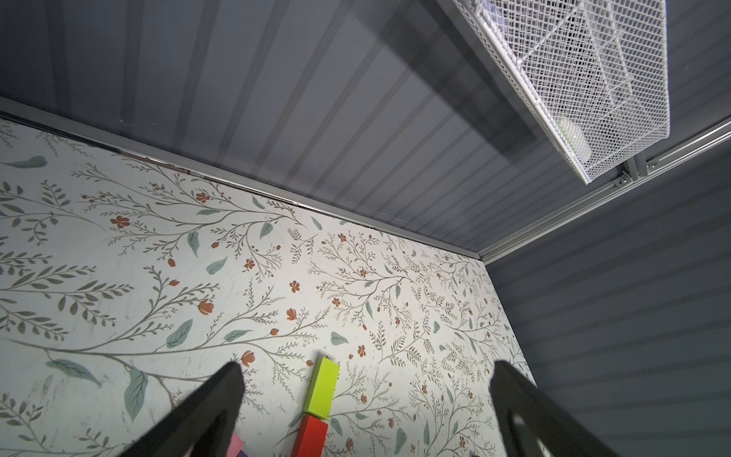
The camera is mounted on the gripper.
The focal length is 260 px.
To line the gripper up with the lime block @ (x=326, y=389), it needs to move 0.049 m left.
The camera's distance to the lime block @ (x=326, y=389) comes out to 0.323 m.
